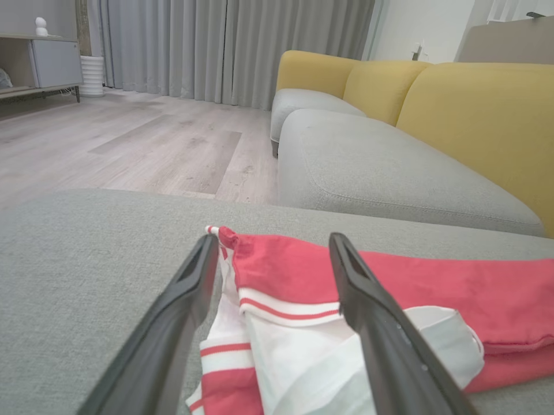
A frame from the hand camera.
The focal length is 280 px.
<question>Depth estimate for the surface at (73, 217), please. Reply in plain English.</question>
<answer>Approximately 0.30 m.</answer>
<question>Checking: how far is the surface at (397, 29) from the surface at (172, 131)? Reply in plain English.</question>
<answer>roughly 2.05 m</answer>
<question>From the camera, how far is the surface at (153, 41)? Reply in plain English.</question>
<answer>Somewhere near 3.13 m.</answer>
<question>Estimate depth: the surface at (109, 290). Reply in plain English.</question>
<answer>Looks like 0.20 m.</answer>
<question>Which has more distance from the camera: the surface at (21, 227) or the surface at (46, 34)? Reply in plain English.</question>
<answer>The surface at (46, 34) is farther.</answer>
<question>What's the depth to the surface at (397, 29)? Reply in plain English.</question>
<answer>It's about 2.41 m away.</answer>
